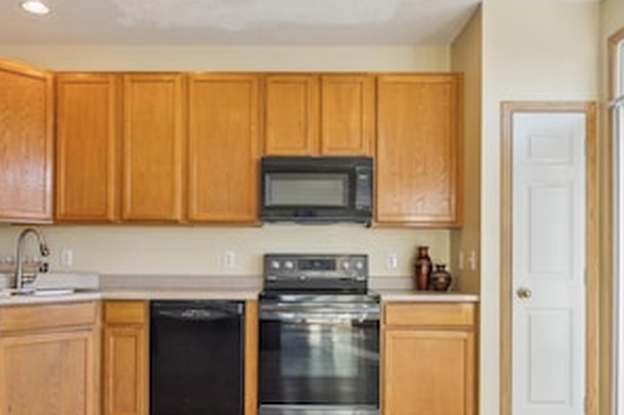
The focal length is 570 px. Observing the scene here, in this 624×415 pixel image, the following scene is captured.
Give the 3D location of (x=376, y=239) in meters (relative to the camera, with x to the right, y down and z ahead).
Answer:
(0.46, 0.25, 4.12)

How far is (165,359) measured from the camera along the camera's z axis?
344 cm

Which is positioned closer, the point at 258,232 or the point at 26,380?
the point at 26,380

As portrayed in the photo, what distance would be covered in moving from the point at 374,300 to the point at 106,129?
83.3 inches

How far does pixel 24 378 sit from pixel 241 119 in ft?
6.87

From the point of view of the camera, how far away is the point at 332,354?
11.3 feet

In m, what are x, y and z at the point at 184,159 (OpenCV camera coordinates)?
(-0.87, -0.31, 3.88)

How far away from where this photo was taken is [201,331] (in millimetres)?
3453

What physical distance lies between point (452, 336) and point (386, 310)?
0.43 metres

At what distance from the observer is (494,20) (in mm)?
3566

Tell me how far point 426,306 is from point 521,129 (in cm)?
120

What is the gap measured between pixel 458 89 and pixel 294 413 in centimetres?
239

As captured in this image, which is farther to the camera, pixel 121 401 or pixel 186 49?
pixel 186 49

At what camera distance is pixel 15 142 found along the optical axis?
11.9 ft

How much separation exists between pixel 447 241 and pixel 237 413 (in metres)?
1.91

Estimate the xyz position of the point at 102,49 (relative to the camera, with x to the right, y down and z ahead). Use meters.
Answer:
(-1.51, -1.11, 4.17)

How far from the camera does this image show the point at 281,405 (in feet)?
11.1

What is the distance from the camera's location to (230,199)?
3.87m

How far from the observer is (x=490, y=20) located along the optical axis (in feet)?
11.7

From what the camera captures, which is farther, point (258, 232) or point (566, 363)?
point (258, 232)

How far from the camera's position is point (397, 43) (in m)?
4.19
